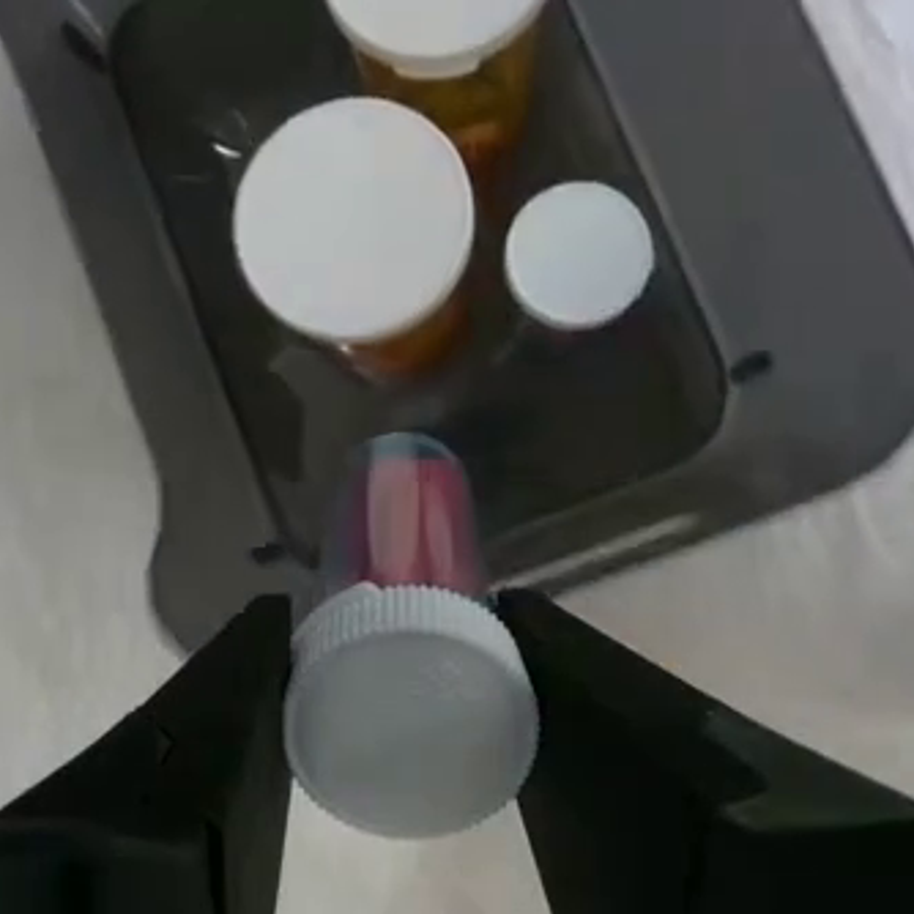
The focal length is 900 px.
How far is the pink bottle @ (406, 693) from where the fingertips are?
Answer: 1.0 in
